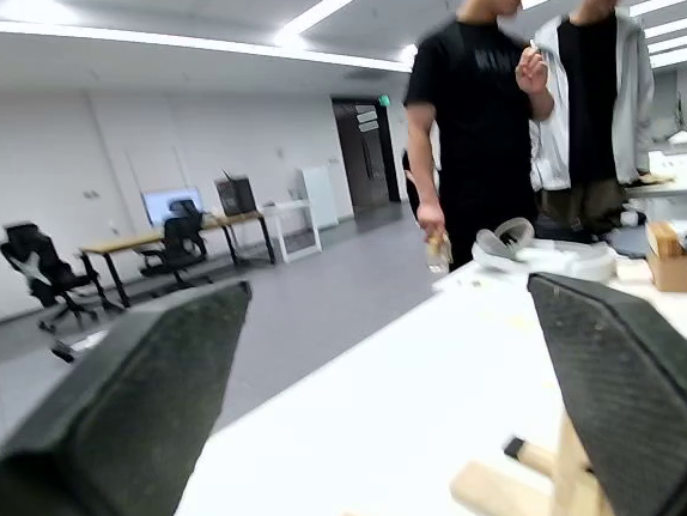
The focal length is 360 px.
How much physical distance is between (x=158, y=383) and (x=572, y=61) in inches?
60.03

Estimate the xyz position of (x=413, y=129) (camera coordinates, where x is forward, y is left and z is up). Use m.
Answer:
(1.076, -0.208, 0.377)

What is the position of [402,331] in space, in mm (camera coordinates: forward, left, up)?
(688, -115, -142)

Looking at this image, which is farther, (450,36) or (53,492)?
(450,36)

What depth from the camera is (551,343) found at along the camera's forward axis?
0.085 metres

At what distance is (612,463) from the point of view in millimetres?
64

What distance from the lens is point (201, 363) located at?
7.5 cm

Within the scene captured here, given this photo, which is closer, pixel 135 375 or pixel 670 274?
pixel 135 375

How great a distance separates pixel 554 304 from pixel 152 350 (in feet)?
0.277

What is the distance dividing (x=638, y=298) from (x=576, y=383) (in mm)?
23

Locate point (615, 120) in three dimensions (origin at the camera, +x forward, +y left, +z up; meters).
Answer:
(1.184, -0.912, 0.461)

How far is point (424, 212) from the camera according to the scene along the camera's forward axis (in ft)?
3.330

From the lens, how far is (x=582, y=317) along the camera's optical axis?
2.78 inches

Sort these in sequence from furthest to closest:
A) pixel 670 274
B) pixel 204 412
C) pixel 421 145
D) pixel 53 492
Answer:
pixel 421 145, pixel 670 274, pixel 204 412, pixel 53 492

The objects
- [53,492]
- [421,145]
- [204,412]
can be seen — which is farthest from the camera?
[421,145]

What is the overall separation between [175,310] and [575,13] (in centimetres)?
159.2

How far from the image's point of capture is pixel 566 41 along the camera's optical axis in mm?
1193

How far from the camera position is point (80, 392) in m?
0.053

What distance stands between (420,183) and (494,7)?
555 millimetres

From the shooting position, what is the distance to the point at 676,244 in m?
0.623

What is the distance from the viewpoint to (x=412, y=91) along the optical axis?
1.081m

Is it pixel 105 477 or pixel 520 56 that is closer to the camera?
pixel 105 477

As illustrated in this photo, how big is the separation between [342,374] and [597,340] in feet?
1.791
